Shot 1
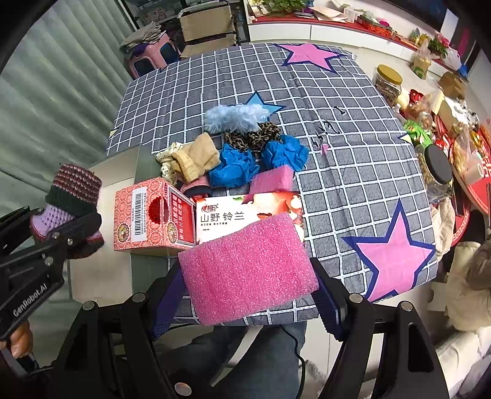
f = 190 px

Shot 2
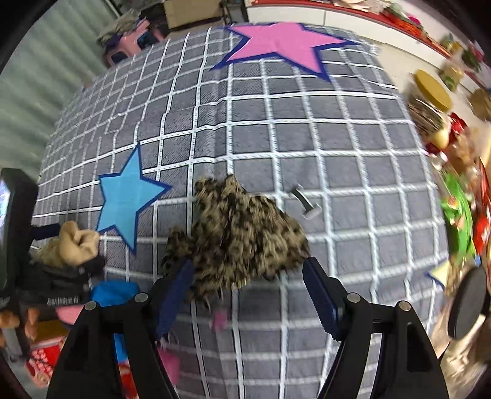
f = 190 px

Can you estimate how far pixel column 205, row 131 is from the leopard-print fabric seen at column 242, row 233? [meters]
0.097 m
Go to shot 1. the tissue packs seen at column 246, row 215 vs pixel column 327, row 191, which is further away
Pixel column 327, row 191
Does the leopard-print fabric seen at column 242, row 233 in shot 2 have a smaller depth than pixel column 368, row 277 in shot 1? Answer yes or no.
Yes
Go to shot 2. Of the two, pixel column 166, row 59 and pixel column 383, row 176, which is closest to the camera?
Pixel column 383, row 176
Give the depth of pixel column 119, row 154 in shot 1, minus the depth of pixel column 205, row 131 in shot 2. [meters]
0.135 m
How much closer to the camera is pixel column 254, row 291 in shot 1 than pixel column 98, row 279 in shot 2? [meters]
0.061 m
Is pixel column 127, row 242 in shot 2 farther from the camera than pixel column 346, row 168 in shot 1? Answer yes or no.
No
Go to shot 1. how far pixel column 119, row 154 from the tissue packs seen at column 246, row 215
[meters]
0.269 m
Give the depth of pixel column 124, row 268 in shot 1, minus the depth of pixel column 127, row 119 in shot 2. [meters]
0.143 m
